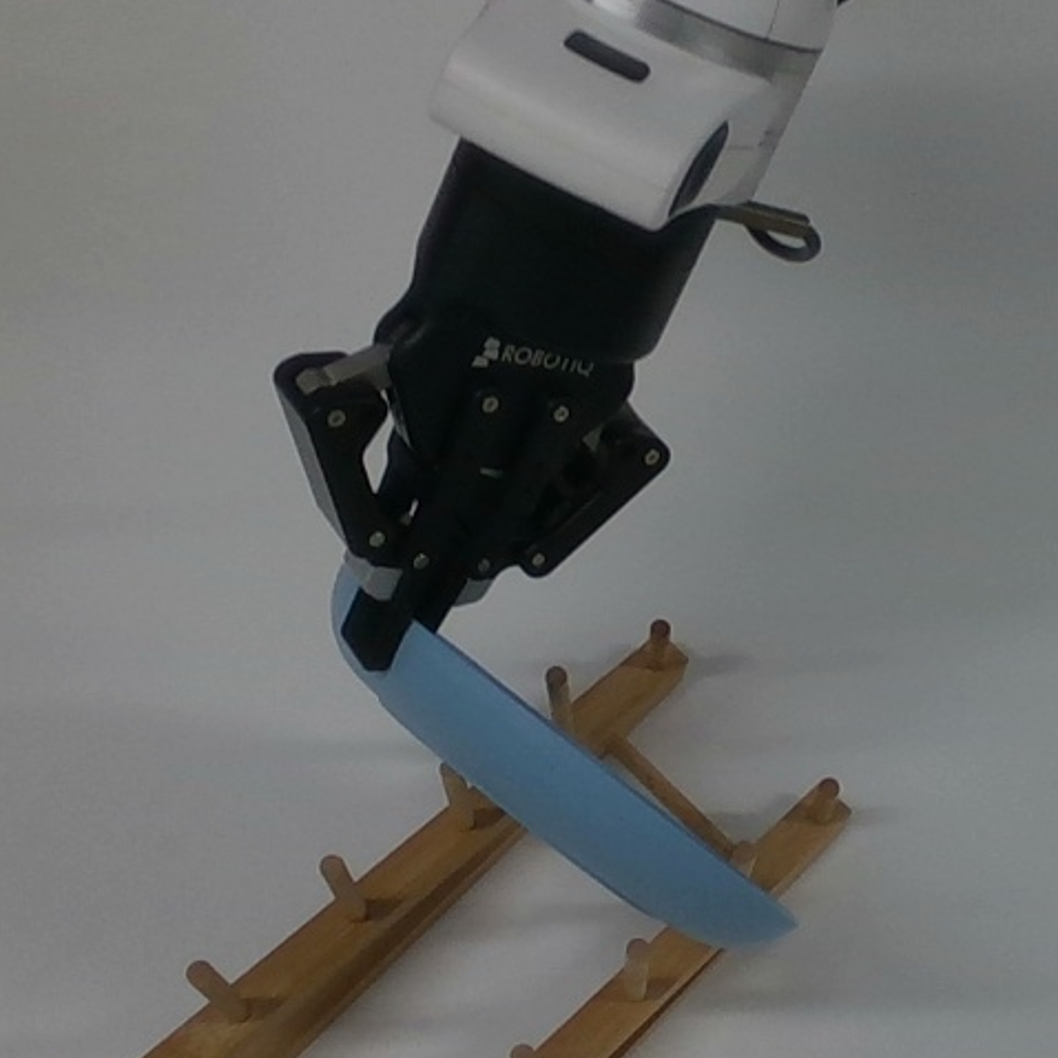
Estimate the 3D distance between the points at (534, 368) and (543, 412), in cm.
1.4
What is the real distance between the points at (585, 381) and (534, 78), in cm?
13.5
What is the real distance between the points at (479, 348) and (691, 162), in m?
0.108
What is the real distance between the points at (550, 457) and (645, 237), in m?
0.083
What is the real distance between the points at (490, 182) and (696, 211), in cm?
5.9
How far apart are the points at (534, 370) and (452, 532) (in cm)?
5.5
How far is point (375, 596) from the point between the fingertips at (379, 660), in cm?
2.9
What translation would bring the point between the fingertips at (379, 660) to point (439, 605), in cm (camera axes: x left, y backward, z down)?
-2.0, 1.5, -1.8
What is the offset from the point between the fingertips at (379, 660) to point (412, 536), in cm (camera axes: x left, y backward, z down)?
-1.5, 3.4, -3.9
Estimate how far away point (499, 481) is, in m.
0.591
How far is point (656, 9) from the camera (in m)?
0.491
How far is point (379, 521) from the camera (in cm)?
56.3
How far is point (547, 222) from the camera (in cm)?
51.9
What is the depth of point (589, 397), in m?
0.581
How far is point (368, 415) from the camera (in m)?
0.547
